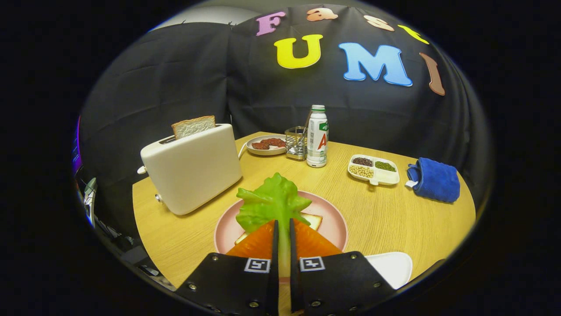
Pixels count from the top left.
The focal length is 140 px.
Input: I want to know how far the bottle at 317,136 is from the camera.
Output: around 400mm
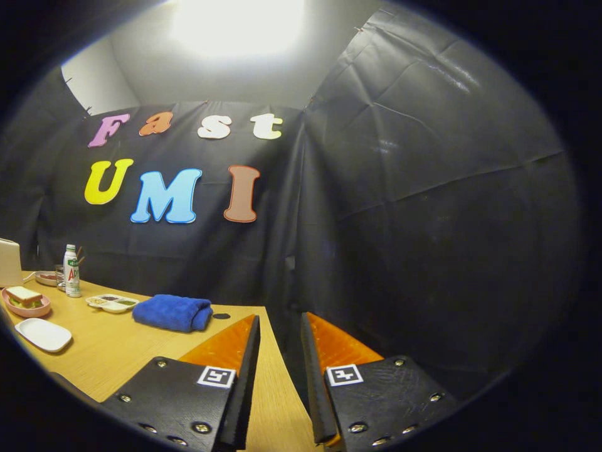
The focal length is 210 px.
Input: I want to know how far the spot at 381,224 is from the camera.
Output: around 473mm
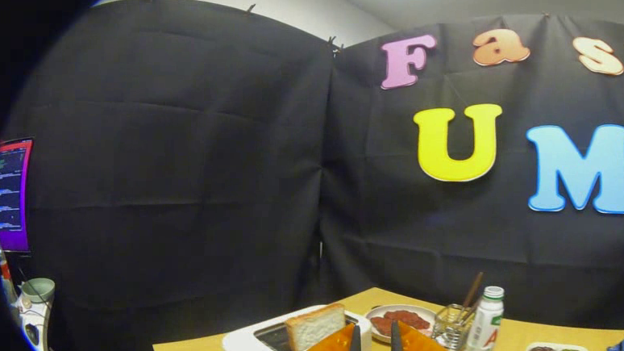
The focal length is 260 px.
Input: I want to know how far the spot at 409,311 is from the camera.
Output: around 622mm
